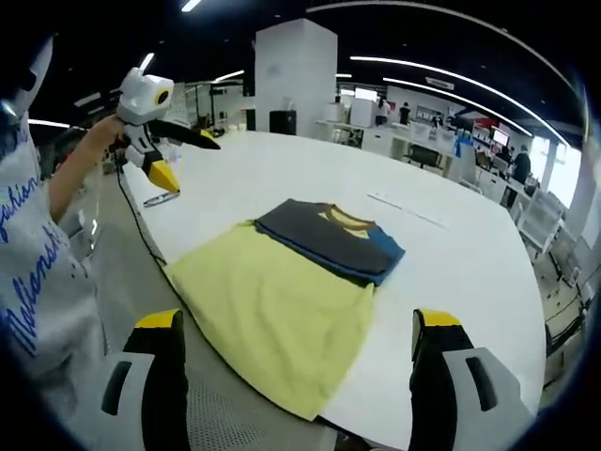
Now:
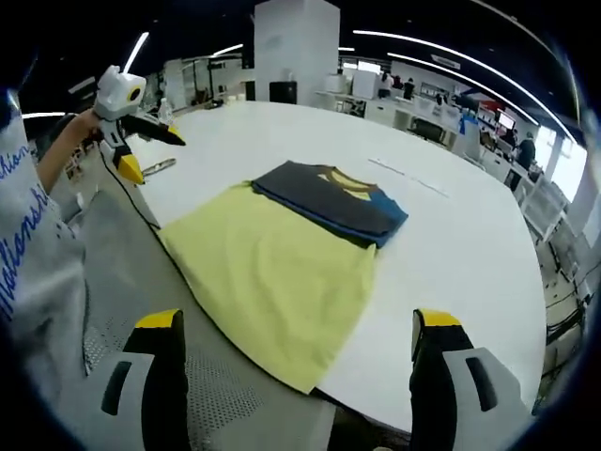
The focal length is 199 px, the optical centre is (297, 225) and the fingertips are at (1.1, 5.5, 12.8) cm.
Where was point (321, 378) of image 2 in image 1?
[323, 407]
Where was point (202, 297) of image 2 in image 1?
[208, 332]
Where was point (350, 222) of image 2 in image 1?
[350, 261]
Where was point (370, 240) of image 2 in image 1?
[368, 279]
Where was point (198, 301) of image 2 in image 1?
[205, 336]
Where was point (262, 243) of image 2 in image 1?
[266, 284]
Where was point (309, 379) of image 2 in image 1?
[312, 407]
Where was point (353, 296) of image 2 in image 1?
[353, 333]
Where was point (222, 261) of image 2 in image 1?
[227, 300]
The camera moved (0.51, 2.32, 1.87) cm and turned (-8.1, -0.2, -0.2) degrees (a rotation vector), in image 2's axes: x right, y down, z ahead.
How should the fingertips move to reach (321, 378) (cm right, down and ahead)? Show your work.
Match in image 1: (323, 407)
Lens distortion: too large to triangulate
Depth ≈ 17.2 cm
Right of the camera ≈ 2.6 cm
Down from the camera ≈ 17.0 cm
From the fingertips = (right, down, depth) - fingertips = (2.6, 17.0, 17.2) - (1.1, 5.5, 12.8) = (1.5, 11.5, 4.4) cm
Between the fingers? no
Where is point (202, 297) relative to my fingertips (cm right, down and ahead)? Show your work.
Match in image 1: (208, 332)
Lens distortion: too large to triangulate
Depth ≈ 24.3 cm
Right of the camera ≈ -13.3 cm
Down from the camera ≈ 10.0 cm
From the fingertips = (right, down, depth) - fingertips = (-13.3, 10.0, 24.3) - (1.1, 5.5, 12.8) = (-14.4, 4.5, 11.5) cm
Between the fingers? no
